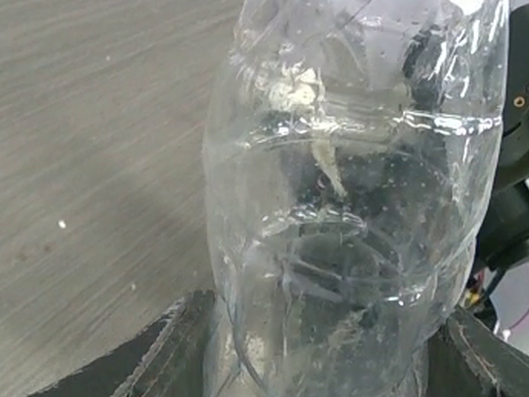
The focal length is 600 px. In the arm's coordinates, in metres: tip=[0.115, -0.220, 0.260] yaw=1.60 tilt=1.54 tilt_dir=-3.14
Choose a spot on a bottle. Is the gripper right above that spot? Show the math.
Bottle: pixel (351, 141)
Going straight down, the gripper lands at: (317, 303)
Gap right in the image ≈ -0.023 m, after correcting for the viewing angle (in raw pixels, the point is right of the landing spot)
Gap up in the image ≈ 0.005 m
Image right, in the arm's axes = (cos(yaw), sin(yaw)) = (cos(1.60), sin(1.60)) = (-0.029, 1.000)
Image up, in the arm's axes = (-sin(yaw), cos(yaw)) = (-1.000, -0.029)
Move = gap right * image right + gap up * image up = -0.023 * (-0.029, 1.000) + 0.005 * (-1.000, -0.029) = (-0.004, -0.023) m
Target = tip + move = (0.115, -0.220) + (-0.004, -0.023) = (0.111, -0.243) m
Distance to move = sqrt((-0.004)^2 + (-0.023)^2) = 0.023 m
Lined up (within 0.02 m)? 0.023 >= 0.02, so no
